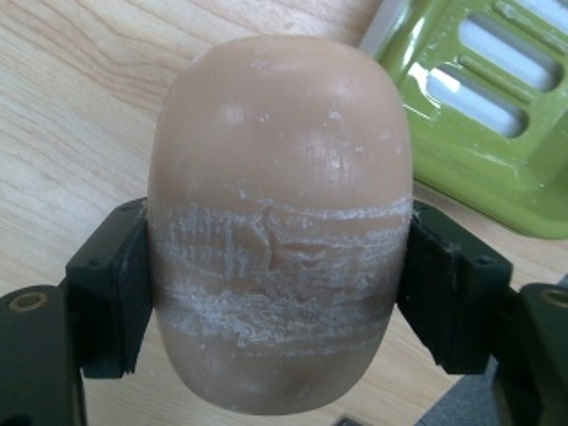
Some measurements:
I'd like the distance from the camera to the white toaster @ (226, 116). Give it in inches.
This photo doesn't show any white toaster.
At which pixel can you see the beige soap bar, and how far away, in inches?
(277, 205), 2.6 in
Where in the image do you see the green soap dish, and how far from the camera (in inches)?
(531, 114), 5.6 in
